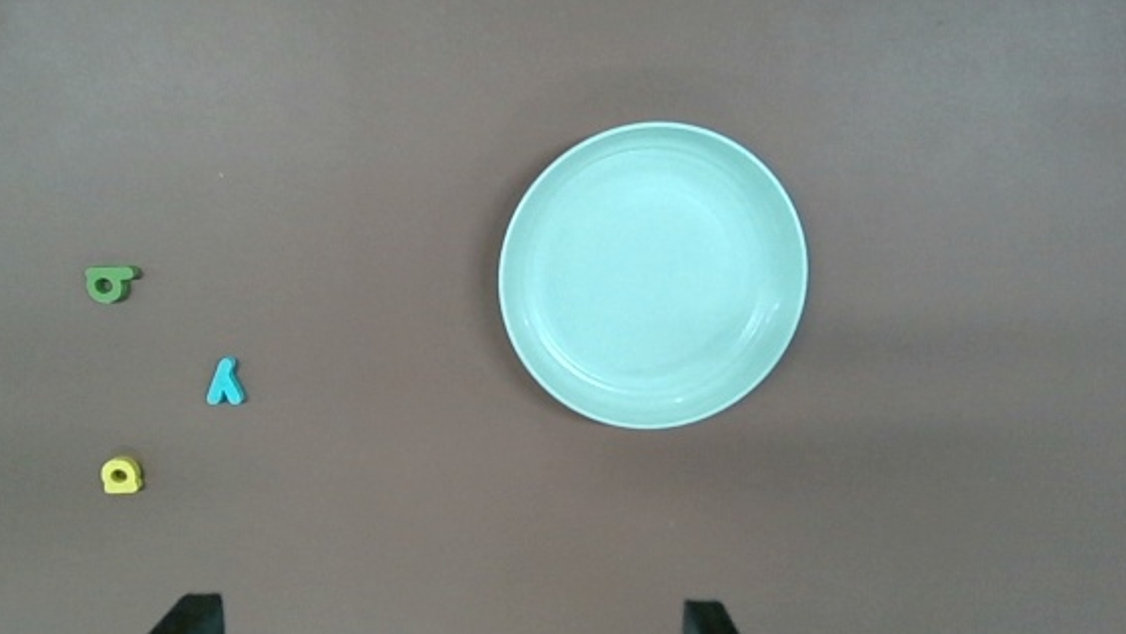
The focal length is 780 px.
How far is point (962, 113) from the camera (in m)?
0.504
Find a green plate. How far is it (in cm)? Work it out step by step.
Pixel: (652, 274)
Edge pixels: (499, 275), (807, 275)
Span in pixels = 807 - 499 = 308 px
Actual span ≈ 19.8 cm
Depth = focal length × actual span / span in pixels = 780 × 19.8 / 308 = 50.1 cm
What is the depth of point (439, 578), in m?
0.575
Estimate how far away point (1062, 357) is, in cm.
53.8
